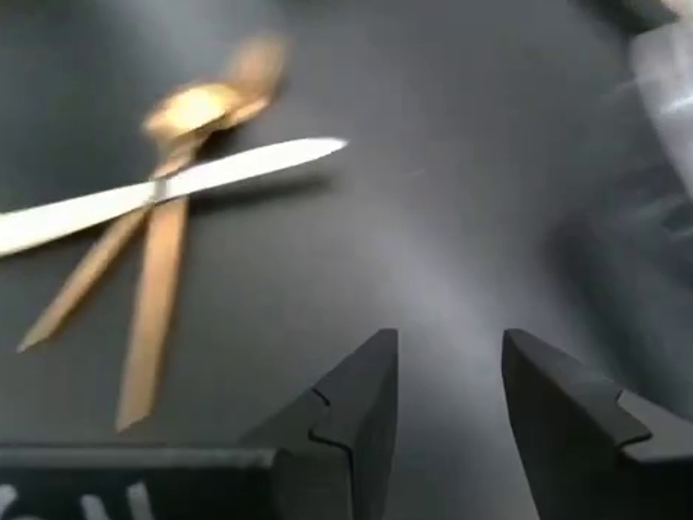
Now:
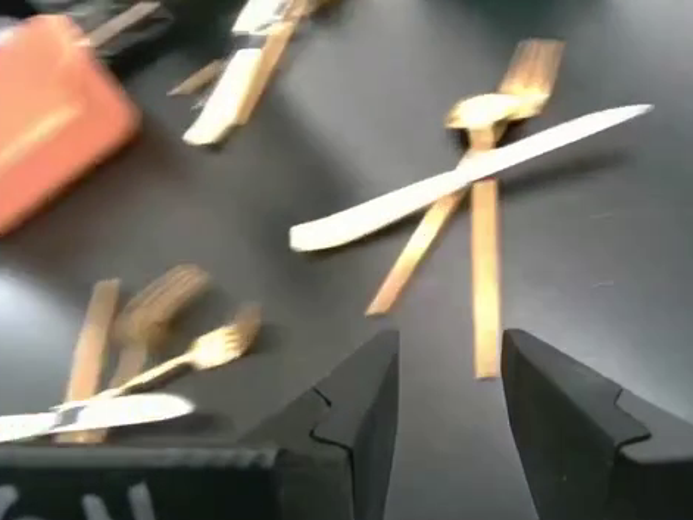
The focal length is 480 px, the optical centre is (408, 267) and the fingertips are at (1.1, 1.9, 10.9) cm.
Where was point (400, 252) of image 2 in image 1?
[69, 273]
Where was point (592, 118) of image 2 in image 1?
[293, 147]
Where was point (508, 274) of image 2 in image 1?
[185, 310]
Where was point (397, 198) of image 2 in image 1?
[75, 207]
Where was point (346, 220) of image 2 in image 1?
[12, 226]
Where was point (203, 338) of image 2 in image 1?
out of view
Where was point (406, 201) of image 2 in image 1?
[85, 213]
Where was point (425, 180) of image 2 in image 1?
[110, 191]
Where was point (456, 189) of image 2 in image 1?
[143, 206]
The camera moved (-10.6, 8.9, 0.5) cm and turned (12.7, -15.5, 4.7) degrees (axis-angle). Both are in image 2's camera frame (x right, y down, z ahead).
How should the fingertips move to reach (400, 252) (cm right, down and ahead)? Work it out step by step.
In image 1: (69, 273)
Lens distortion: small
Without the rotation = (69, 273) rotated by (-12.7, 15.5, -4.7) degrees = (234, 394)
Parallax in x = 234 − 400 = -166 px
Pixels from centre = 234 − 408 = -174 px
Depth = (focal length × move right − pixels from centre × move ahead) / parallax = (480 × (-10.6) − (-174) × 0.5) / (-166) = (-5088 − (-87)) / (-166) = -5001 / (-166) = 30.1 cm
Right of the camera = (x − centre x) × depth / focal length = (400 − 408) × 30.1 / 480 = -0.5 cm
Down from the camera = (y − centre y) × depth / focal length = (252 − 267) × 30.1 / 480 = -0.9 cm
Offset = (right, down, depth) − fingertips = (-0.5, -0.9, 30.1) − (1.1, 1.9, 10.9) = (-1.6, -2.8, 19.2) cm
Between the fingers? no
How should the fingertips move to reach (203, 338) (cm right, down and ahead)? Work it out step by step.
In image 1: out of view, so can't triangulate
Depth ≈ 30.9 cm
Right of the camera = (x − centre x) × depth / focal length = (203 − 408) × 30.9 / 480 = -13.2 cm
Down from the camera = (y − centre y) × depth / focal length = (338 − 267) × 30.9 / 480 = 4.6 cm
Offset = (right, down, depth) − fingertips = (-13.2, 4.6, 30.9) − (1.1, 1.9, 10.9) = (-14.3, 2.7, 20.0) cm
Between the fingers? no
